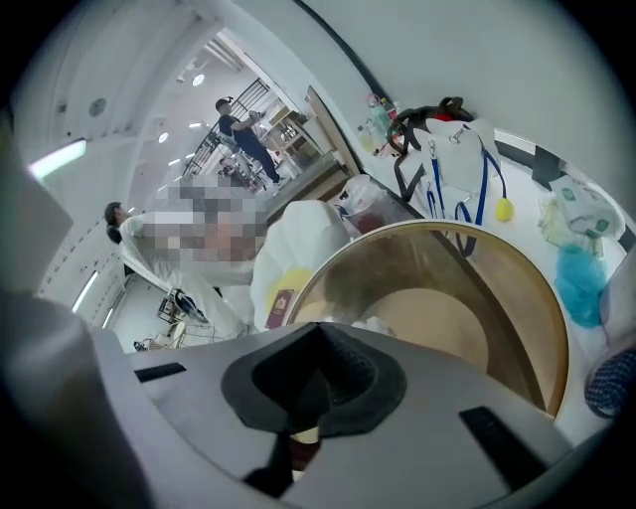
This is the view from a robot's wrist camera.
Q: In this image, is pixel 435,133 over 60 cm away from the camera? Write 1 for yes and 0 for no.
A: 0
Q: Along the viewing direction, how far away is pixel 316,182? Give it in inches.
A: Its depth is about 72.7 in.
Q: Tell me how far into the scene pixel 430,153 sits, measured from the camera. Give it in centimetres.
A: Approximately 34.0 cm.
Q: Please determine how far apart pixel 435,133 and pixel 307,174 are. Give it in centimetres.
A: Somewhere around 198.8 cm.
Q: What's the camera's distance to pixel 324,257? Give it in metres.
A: 0.598 m from the camera.
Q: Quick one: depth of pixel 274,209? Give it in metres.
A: About 2.146 m from the camera.
